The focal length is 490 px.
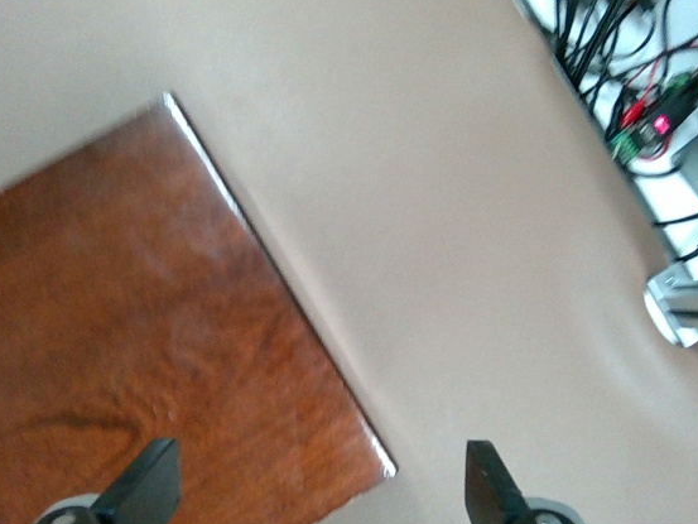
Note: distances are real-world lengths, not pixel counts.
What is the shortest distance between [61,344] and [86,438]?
55 millimetres

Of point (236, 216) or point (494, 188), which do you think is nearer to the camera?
point (236, 216)

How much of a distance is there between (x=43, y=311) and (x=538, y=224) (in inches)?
17.35

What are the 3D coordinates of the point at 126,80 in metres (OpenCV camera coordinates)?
(-0.226, -0.185, 0.503)

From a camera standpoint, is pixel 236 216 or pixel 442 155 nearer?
pixel 236 216

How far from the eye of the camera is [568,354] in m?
0.496

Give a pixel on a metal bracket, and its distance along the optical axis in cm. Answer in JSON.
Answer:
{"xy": [689, 302], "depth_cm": 47.0}

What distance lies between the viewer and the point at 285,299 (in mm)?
280

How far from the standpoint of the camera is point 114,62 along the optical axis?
19.85 inches

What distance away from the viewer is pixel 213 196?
0.928ft

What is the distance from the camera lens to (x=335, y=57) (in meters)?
0.512

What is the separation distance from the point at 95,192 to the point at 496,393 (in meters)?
0.400

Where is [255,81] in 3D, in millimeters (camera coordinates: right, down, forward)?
(-95, -184, 507)

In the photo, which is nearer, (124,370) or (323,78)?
(124,370)

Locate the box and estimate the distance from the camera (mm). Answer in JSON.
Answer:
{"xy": [135, 351], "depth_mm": 274}

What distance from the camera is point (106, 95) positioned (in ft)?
1.644

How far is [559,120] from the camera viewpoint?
1.696ft

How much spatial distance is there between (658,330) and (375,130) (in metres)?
0.361

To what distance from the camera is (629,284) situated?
1.658ft
